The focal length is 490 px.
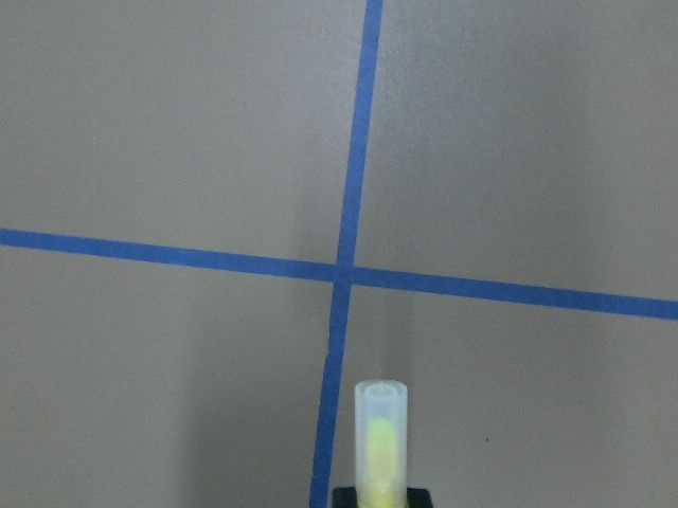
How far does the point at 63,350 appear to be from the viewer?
310 millimetres

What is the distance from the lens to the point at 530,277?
289 millimetres

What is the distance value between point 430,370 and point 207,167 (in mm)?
189

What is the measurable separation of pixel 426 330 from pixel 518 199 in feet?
0.318

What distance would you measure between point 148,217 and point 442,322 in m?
0.197

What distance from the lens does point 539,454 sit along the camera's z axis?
275 mm

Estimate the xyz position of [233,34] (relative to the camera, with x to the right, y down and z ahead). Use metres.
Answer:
(-0.071, -0.146, 0.327)

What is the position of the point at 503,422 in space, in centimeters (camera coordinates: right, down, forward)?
(9.4, 9.8, 28.0)

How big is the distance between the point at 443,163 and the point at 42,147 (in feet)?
0.875

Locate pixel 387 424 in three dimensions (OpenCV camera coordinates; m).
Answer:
(0.016, 0.058, 0.162)

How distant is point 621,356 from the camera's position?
0.913 feet

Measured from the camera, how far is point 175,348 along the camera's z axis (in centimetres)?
30.3

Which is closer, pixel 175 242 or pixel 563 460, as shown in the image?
pixel 563 460

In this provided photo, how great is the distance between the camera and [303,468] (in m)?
0.286

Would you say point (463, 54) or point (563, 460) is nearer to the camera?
point (563, 460)

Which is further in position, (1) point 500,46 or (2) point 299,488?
(1) point 500,46

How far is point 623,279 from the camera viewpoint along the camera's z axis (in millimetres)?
284

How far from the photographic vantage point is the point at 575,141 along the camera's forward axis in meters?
0.297

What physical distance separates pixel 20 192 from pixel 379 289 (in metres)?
0.248

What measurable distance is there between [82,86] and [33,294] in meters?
0.144

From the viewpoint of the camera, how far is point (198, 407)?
297 millimetres
